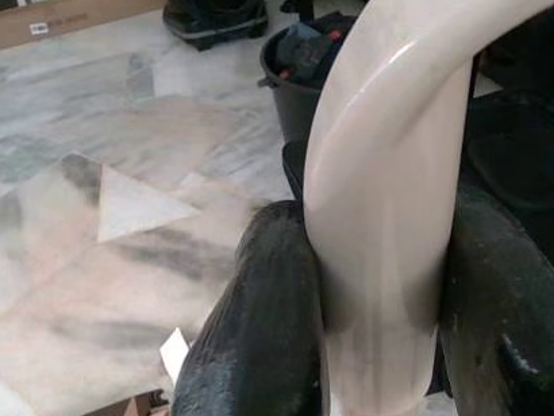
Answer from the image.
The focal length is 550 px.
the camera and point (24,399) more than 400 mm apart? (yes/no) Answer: yes
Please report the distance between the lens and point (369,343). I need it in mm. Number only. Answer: 87
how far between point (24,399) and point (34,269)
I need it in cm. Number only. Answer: 27.7
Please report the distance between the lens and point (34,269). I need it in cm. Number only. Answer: 107.5
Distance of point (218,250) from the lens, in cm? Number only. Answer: 104.9
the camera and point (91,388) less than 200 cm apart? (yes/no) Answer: yes
